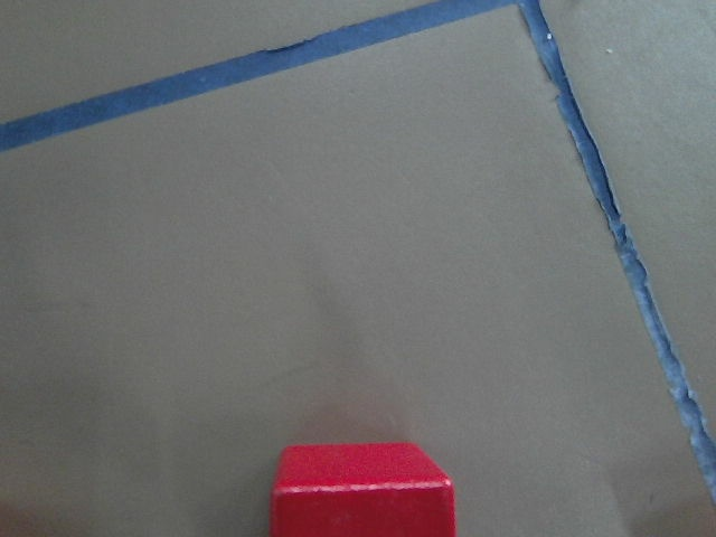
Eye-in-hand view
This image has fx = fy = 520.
So how far away from us is the spot at pixel (263,198) in this picture (cm)? A rough figure will do. Tell me briefly.
20 centimetres.
Camera-to-spot at pixel (317,366) range (cm)? A rough figure will do. Answer in a sentence.
I'd say 19 centimetres.
What's the depth to the spot at pixel (88,424) (cm)? A rough figure will do. Answer in a sentence.
It's about 18 centimetres away.
Could you estimate how far the spot at pixel (139,113) is from the camera (cm)? A rough figure will do. Answer in a sentence.
The depth is 20 centimetres.
How far away from the viewer does the spot at pixel (446,245) sit (cm)? A rough figure will do. Tell me briefly.
Roughly 20 centimetres from the viewpoint.
Tell me the distance from the viewpoint to the spot at pixel (460,195). Give it in cm. A rough figure will do. Tell me briefly.
Somewhere near 20 centimetres.
